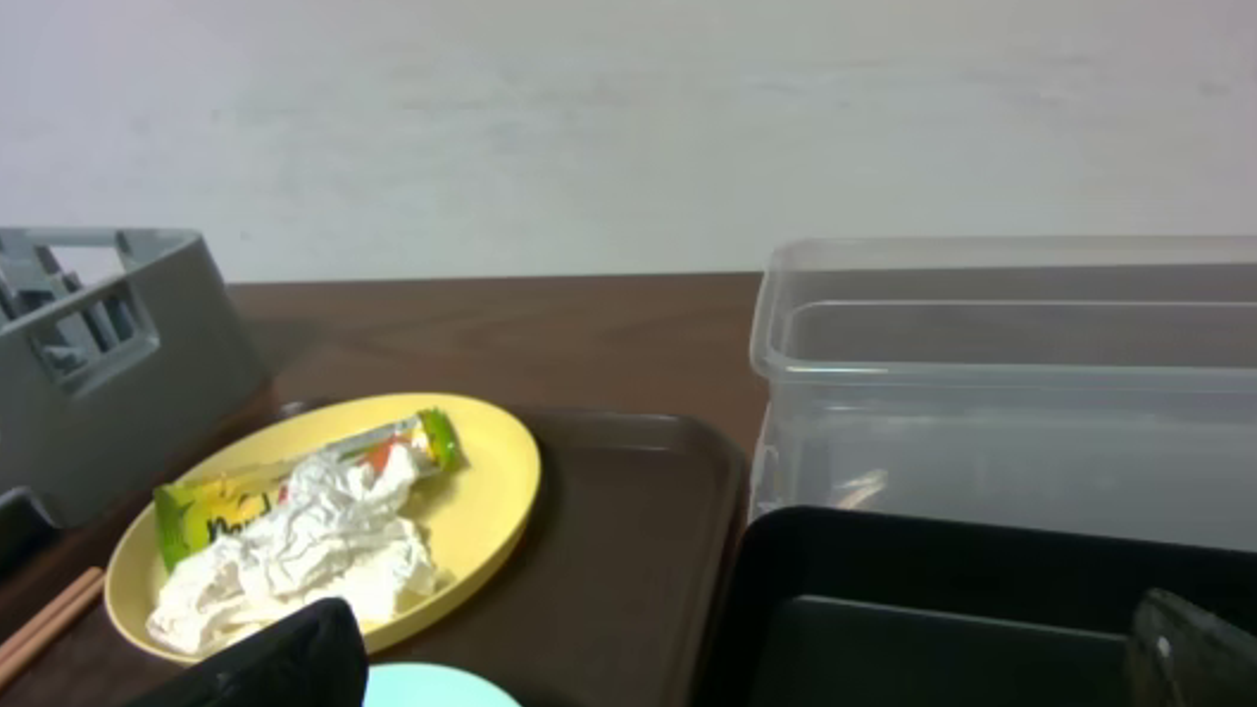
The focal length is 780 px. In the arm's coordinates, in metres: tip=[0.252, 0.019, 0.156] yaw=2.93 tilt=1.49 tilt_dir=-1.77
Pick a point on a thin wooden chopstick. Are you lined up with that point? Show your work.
Thin wooden chopstick: at (51, 622)
Where the gripper would land if lowered vertically: below the picture
Offset right in the picture ~ -0.300 m
Offset up in the picture ~ 0.162 m
Picture right, in the arm's axes = (cos(yaw), sin(yaw)) = (cos(2.93), sin(2.93)) = (-0.978, 0.210)
Picture up, in the arm's axes = (-sin(yaw), cos(yaw)) = (-0.210, -0.978)
Move = offset right * picture right + offset up * picture up = -0.300 * (-0.978, 0.210) + 0.162 * (-0.210, -0.978) = (0.259, -0.221) m
New position = tip + move = (0.252, 0.019) + (0.259, -0.221) = (0.511, -0.202) m
Length of the move = sqrt(0.259**2 + (-0.221)**2) = 0.340 m
Lined up (within 0.02 m)? 0.340 >= 0.02, so no
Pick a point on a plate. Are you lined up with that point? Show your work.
Plate: at (474, 512)
Where the gripper would land if lowered vertically: below the picture
Offset right in the picture ~ -0.137 m
Offset up in the picture ~ 0.225 m
Picture right, in the arm's axes = (cos(yaw), sin(yaw)) = (cos(2.93), sin(2.93)) = (-0.978, 0.210)
Picture up, in the arm's axes = (-sin(yaw), cos(yaw)) = (-0.210, -0.978)
Move = offset right * picture right + offset up * picture up = -0.137 * (-0.978, 0.210) + 0.225 * (-0.210, -0.978) = (0.087, -0.249) m
New position = tip + move = (0.252, 0.019) + (0.087, -0.249) = (0.339, -0.230) m
Length of the move = sqrt(0.087**2 + (-0.249)**2) = 0.264 m
Lined up (within 0.02 m)? 0.264 >= 0.02, so no
